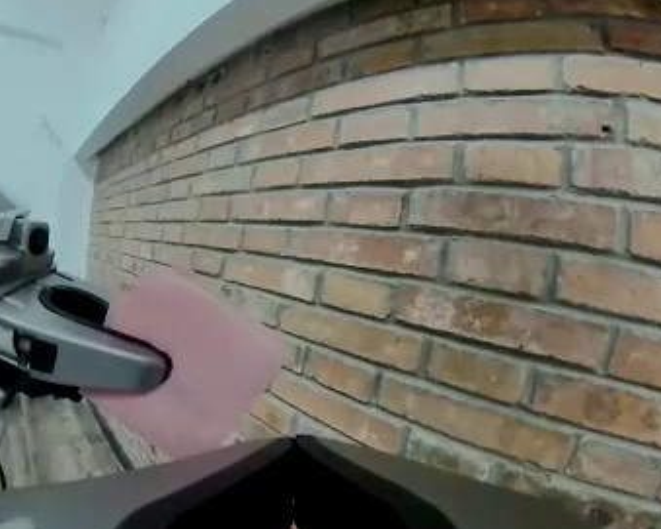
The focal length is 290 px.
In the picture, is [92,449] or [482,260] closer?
[482,260]

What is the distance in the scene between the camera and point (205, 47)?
0.54 metres

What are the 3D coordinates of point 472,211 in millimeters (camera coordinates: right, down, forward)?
(163, -62, 327)

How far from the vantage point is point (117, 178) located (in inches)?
42.48

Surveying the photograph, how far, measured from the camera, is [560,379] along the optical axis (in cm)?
25.5

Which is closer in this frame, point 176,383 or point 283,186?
point 176,383

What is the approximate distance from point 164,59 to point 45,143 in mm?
1334

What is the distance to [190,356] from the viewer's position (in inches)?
6.08

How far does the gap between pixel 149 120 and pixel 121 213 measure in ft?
1.23

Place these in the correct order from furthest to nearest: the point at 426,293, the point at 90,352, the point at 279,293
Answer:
the point at 279,293 → the point at 426,293 → the point at 90,352

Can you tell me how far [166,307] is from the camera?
0.15 m

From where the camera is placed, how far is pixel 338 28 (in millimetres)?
460

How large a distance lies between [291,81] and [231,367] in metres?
0.54

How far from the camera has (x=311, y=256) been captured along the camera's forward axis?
0.45 meters

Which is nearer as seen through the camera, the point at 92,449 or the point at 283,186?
the point at 283,186

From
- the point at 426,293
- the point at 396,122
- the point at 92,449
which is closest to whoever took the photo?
the point at 426,293

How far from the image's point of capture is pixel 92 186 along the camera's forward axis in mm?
1368

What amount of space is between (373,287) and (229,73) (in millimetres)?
634

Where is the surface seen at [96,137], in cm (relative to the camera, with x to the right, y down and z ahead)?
(-100.1, -58.9, 102.8)

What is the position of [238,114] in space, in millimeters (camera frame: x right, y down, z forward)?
(-193, -332, 598)

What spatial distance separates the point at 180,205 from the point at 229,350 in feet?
2.21

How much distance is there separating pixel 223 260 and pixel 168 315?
44.6cm

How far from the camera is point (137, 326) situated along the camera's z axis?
0.15 meters
